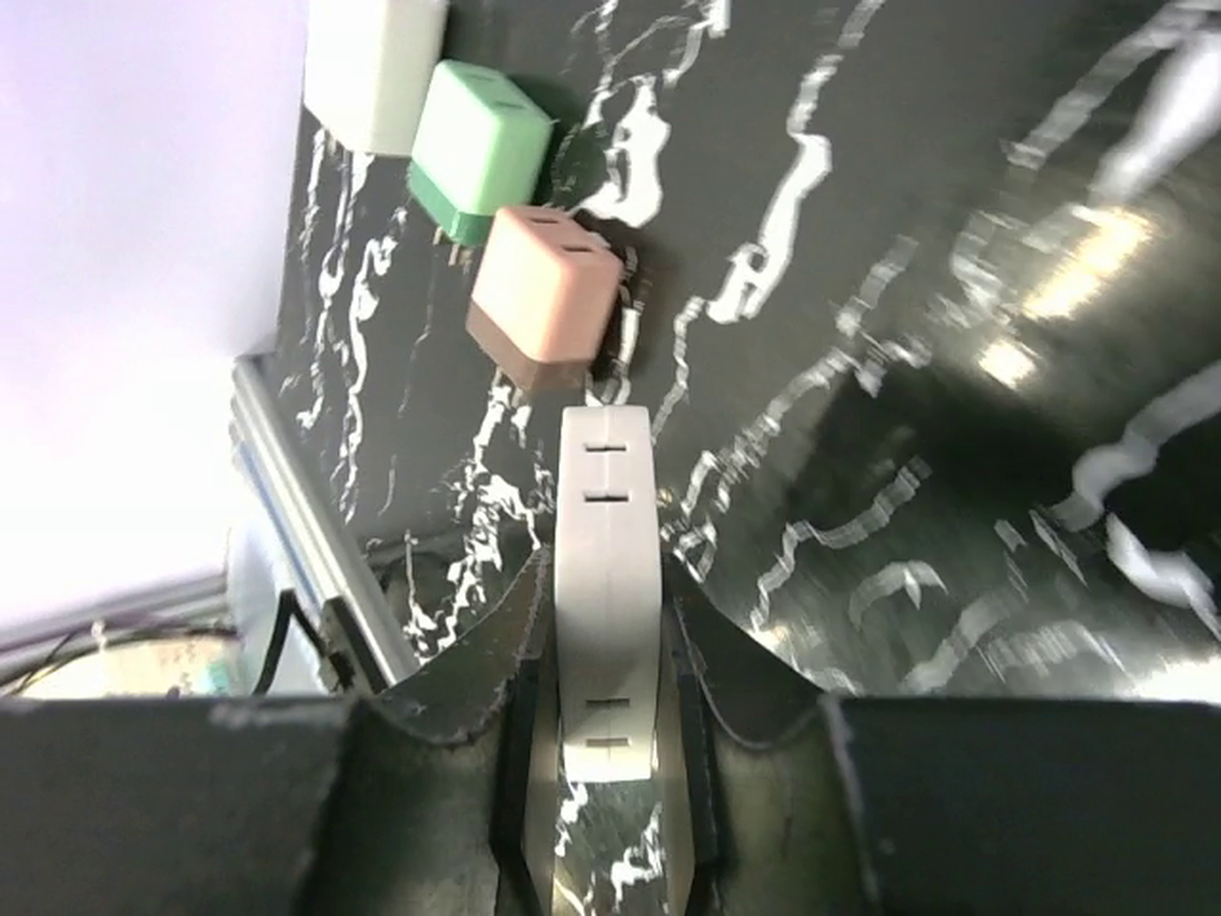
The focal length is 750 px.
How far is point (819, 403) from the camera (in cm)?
18.4
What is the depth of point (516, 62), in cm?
24.7
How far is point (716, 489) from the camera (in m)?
0.215
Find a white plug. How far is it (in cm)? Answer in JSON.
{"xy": [607, 542], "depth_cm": 12.1}
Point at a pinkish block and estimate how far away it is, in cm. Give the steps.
Position in the image: (544, 294)
Opposite edges: (518, 384), (567, 216)
Span in the image = sqrt((567 - 518)^2 + (384 - 216)^2) = 175 px
Actual span ≈ 5.5 cm
Depth = focal length * actual span / span in the image = 750 * 5.5 / 175 = 23.6 cm
